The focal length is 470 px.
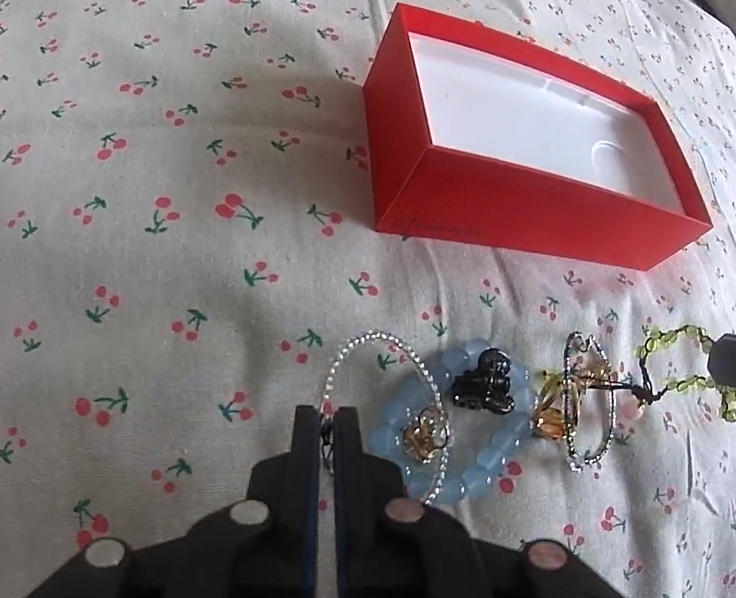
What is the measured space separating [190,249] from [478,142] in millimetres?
125

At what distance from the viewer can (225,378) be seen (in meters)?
0.150

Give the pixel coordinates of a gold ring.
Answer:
[426,433]

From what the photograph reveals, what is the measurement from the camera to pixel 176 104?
0.185 metres

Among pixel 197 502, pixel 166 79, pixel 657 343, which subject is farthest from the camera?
pixel 657 343

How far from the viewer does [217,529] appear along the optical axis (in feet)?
0.227

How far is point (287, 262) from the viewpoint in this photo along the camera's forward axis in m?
0.171

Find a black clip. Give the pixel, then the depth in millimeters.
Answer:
(483, 388), 169 millimeters

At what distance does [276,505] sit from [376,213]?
0.140m

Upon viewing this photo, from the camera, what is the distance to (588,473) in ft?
0.593

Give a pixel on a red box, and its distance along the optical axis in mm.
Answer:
(524, 207), 182 mm

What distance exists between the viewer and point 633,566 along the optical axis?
0.539 ft

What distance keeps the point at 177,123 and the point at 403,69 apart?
0.326 feet

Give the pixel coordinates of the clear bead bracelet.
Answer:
(381, 348)

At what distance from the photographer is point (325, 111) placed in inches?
8.19

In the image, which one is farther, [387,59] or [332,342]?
[387,59]

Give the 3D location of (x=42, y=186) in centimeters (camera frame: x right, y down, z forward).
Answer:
(-13.2, -4.7, 15.2)

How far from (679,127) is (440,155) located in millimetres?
337

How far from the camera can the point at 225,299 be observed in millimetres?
159

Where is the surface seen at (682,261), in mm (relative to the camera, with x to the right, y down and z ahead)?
(210, -25, 257)

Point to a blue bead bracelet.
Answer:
[463,478]

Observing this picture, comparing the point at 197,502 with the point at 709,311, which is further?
the point at 709,311
